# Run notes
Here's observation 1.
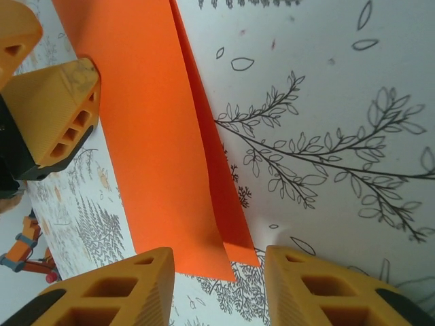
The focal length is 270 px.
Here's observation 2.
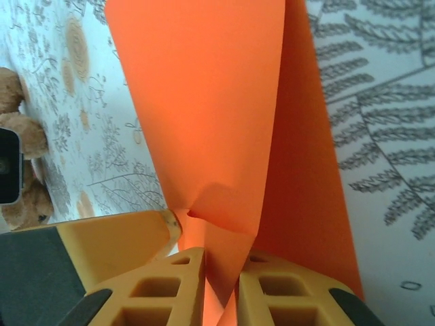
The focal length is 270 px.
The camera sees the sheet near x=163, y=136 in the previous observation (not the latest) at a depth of twelve centimetres.
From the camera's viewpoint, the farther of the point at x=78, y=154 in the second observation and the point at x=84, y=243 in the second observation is the point at x=78, y=154 in the second observation.
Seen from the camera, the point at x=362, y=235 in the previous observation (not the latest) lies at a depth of seven centimetres.
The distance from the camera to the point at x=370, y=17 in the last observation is five centimetres.
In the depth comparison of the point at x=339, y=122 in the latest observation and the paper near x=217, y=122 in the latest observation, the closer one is the point at x=339, y=122 in the latest observation.
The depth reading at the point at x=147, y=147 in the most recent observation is fifteen centimetres.
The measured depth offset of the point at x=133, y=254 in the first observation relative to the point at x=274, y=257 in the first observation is twelve centimetres.
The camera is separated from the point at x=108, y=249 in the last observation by ten centimetres.
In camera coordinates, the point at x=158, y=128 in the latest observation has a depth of thirteen centimetres.
